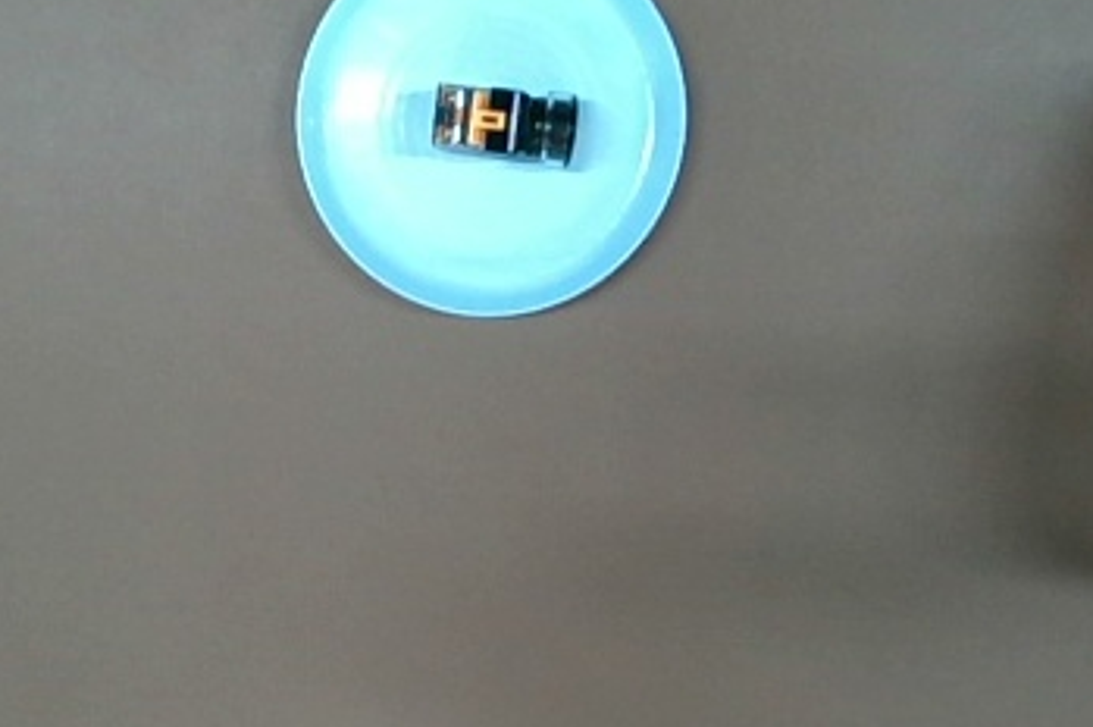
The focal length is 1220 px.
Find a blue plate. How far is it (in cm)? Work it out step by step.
Location: (524, 7)
Edge pixels: (299, 117), (684, 117)
Size in the image = 684 − 299 = 385 px
Physical size ≈ 18.5 cm
Distance from the camera = focal length × physical size / size in the image = 1220 × 18.5 / 385 = 58.6 cm
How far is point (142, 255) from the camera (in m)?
0.618
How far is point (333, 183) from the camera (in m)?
0.596
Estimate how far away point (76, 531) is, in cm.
64.7
